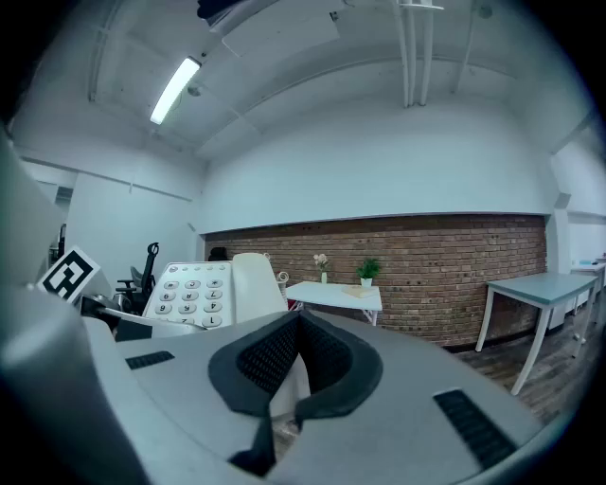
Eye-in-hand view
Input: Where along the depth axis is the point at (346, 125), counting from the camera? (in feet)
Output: 4.6 feet
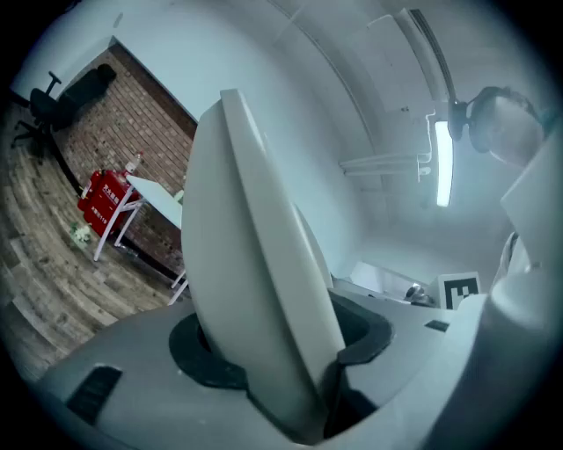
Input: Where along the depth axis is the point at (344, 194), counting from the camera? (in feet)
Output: 7.0 feet
